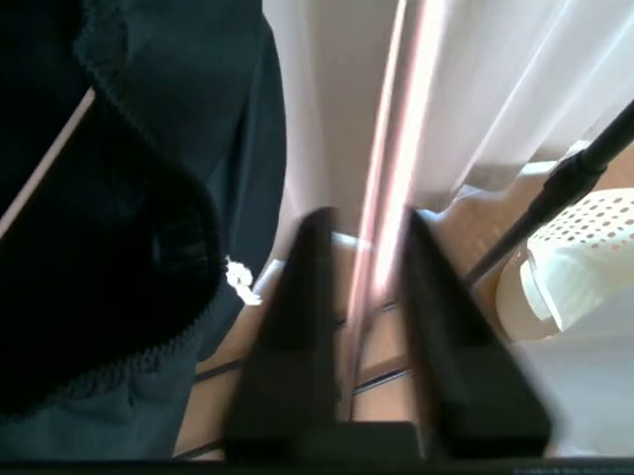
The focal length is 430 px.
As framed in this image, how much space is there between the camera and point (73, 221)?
22.7cm

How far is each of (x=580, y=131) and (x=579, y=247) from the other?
0.983 ft

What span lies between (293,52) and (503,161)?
707 millimetres

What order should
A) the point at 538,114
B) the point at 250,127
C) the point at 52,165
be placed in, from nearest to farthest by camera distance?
the point at 52,165 → the point at 250,127 → the point at 538,114

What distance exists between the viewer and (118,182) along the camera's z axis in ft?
0.787

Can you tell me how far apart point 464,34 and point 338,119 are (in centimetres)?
22.3

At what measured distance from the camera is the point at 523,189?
123.3 centimetres

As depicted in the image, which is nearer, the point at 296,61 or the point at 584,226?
the point at 296,61

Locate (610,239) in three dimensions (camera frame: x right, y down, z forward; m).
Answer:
(0.728, 0.005, 1.041)

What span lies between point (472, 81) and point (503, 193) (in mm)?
595

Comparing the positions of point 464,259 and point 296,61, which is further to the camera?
point 464,259

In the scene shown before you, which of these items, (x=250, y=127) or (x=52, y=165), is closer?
(x=52, y=165)

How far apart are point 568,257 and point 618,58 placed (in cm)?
54.1

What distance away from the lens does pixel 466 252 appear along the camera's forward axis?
1.177m

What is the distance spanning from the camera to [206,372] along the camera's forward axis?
1.093m

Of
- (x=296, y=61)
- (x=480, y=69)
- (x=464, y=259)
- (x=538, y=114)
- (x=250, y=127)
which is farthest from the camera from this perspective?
(x=464, y=259)

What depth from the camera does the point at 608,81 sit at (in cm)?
82.9

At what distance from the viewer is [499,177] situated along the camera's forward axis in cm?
112.6

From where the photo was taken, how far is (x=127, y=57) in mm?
217

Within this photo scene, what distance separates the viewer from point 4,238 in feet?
0.668

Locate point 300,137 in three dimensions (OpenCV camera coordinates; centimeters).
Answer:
(-2.4, -14.9, 64.6)

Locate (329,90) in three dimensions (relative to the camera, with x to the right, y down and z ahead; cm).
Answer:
(1.9, -21.8, 63.8)

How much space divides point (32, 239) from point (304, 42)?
0.433 m
